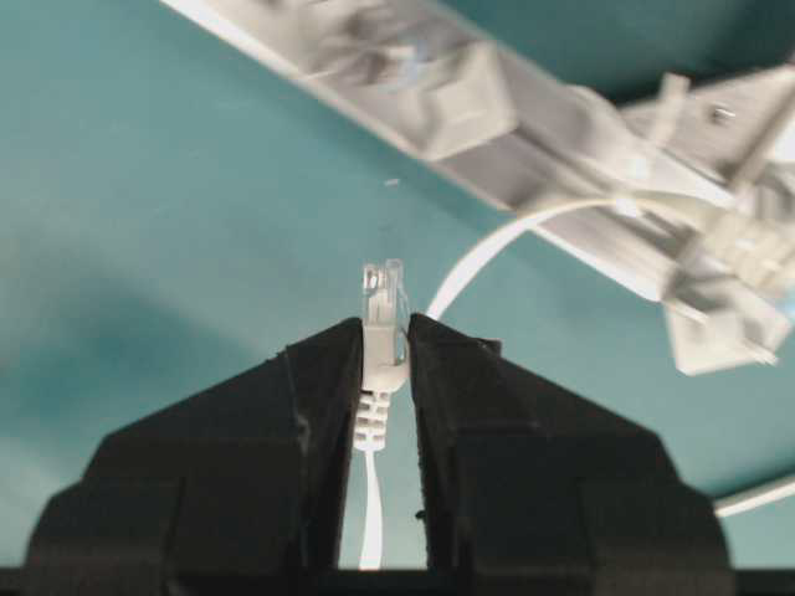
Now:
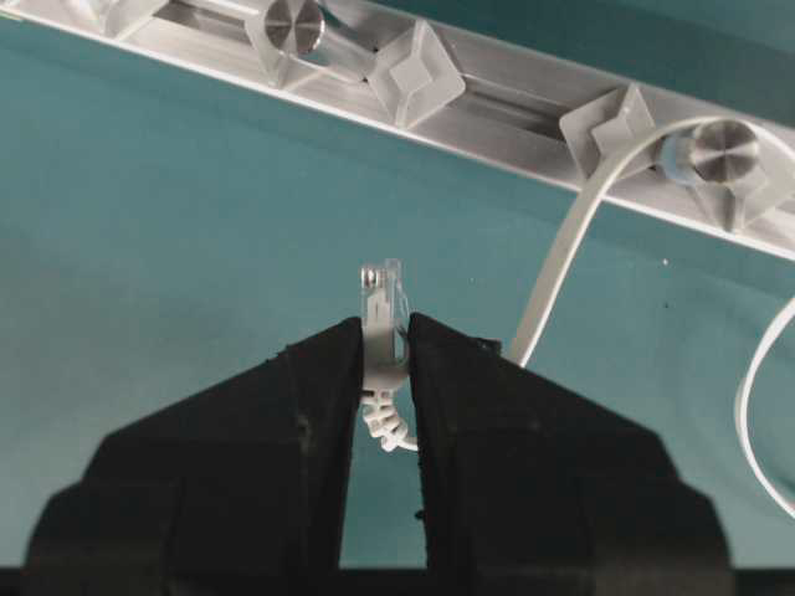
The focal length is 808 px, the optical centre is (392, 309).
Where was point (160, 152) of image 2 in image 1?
out of view
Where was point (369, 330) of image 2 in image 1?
moved
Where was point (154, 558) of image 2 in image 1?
on the gripper
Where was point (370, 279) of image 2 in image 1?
moved
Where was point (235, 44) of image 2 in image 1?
out of view
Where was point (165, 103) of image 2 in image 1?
out of view
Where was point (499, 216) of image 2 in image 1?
[223, 99]
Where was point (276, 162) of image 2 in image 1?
out of view
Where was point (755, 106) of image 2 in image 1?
[501, 37]
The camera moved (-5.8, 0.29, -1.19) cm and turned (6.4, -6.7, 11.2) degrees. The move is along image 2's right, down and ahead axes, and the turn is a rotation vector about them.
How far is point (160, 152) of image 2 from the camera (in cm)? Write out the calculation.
Match in image 1: out of view, so can't triangulate
Depth by eye: about 24.9 cm
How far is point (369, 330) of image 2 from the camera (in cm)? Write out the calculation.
Match in image 1: it moved, so can't triangulate
Depth by eye: about 15.8 cm
